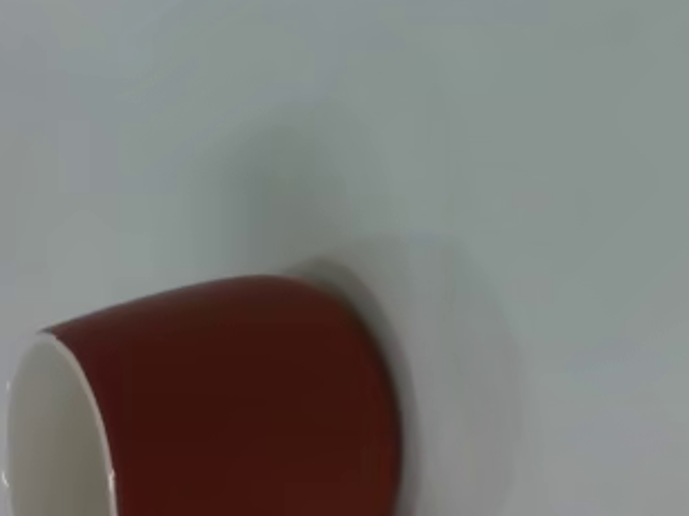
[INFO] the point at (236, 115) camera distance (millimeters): 449
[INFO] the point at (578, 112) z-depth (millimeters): 316
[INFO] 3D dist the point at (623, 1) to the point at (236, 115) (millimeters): 179
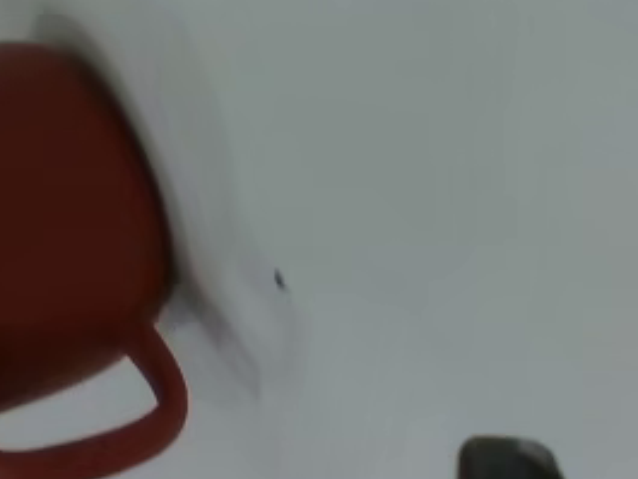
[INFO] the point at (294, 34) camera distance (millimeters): 281
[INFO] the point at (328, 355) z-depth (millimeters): 324
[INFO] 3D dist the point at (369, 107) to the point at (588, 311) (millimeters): 58
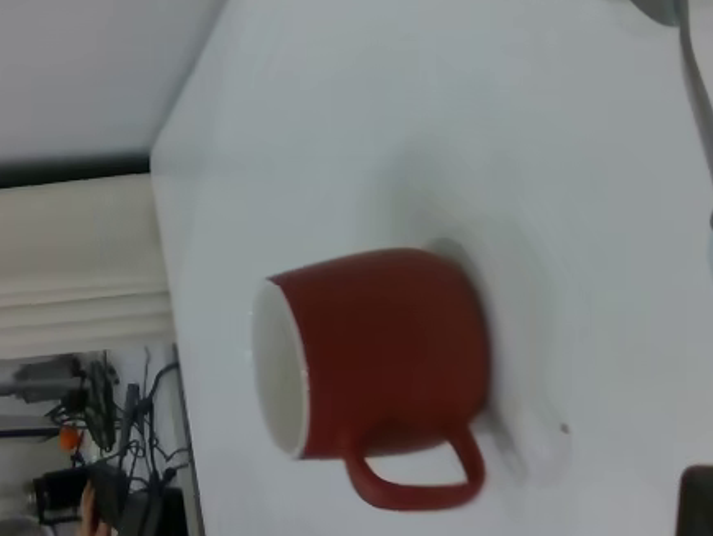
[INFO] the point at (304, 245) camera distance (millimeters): 637
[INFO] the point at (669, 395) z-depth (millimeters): 331
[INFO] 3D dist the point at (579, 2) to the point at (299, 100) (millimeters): 288
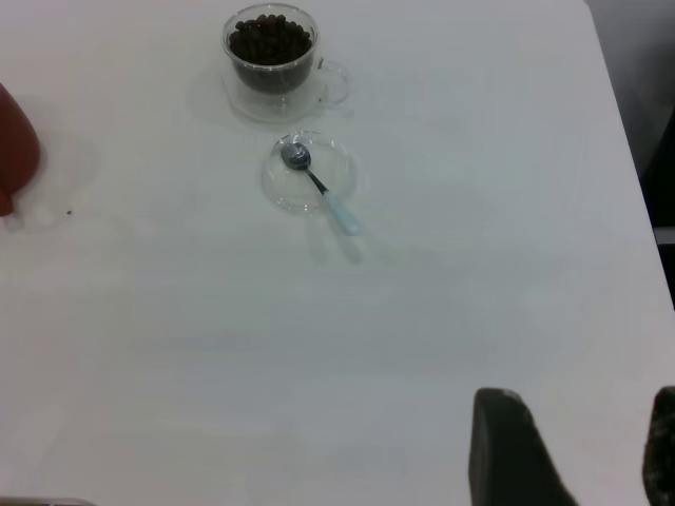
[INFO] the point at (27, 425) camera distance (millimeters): 466
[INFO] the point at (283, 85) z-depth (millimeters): 585
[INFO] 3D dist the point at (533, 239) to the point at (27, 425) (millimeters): 425
